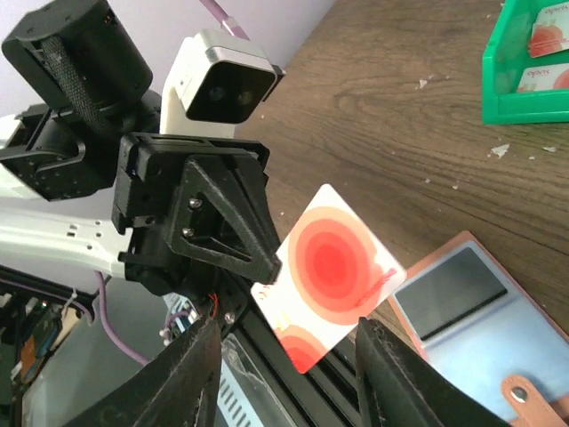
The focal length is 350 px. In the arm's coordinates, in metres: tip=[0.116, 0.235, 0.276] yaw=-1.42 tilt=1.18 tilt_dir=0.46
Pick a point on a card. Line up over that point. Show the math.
Card: pixel (339, 271)
Spot straight below the gripper: (490, 424)
Gap right in the picture ≈ -0.006 m
Gap up in the picture ≈ 0.041 m
Picture right, in the arm's axes = (cos(yaw), sin(yaw)) = (cos(-1.42), sin(-1.42)) = (0.150, -0.989)
Picture up, in the arm's axes = (-sin(yaw), cos(yaw)) = (0.989, 0.150)
Move = gap right * picture right + gap up * picture up = -0.006 * (0.150, -0.989) + 0.041 * (0.989, 0.150) = (0.040, 0.012) m
Goal = tip + move = (0.116, 0.235) + (0.040, 0.012) = (0.156, 0.247) m
Length of the move = sqrt(0.040^2 + 0.012^2) = 0.042 m
Already lined up (within 0.02 m)? 0.042 >= 0.02, so no
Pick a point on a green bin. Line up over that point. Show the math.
Green bin: pixel (507, 58)
Spot straight below the gripper: (490, 424)
Gap right in the picture ≈ 0.128 m
Gap up in the picture ≈ 0.308 m
Picture right, in the arm's axes = (cos(yaw), sin(yaw)) = (cos(-1.42), sin(-1.42)) = (0.150, -0.989)
Picture up, in the arm's axes = (-sin(yaw), cos(yaw)) = (0.989, 0.150)
Move = gap right * picture right + gap up * picture up = 0.128 * (0.150, -0.989) + 0.308 * (0.989, 0.150) = (0.324, -0.080) m
Goal = tip + move = (0.116, 0.235) + (0.324, -0.080) = (0.440, 0.155) m
Length of the move = sqrt(0.324^2 + (-0.080)^2) = 0.334 m
Already lined up (within 0.02 m)? 0.334 >= 0.02, so no
